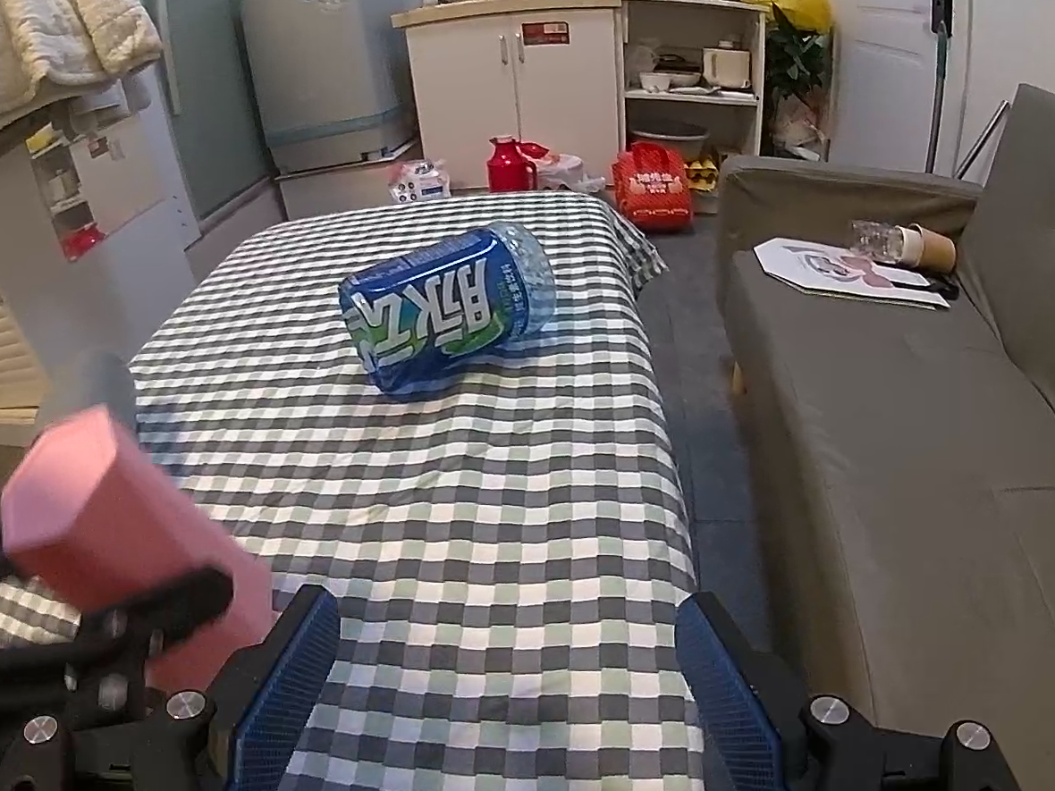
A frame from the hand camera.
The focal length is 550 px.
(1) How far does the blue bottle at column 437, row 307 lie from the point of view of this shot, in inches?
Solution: 10.8 inches
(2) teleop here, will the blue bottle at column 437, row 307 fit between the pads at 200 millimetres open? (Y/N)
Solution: Y
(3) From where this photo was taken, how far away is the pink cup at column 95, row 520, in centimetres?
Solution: 11.3 centimetres
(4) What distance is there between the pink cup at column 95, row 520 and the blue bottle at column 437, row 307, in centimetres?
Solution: 19.9 centimetres
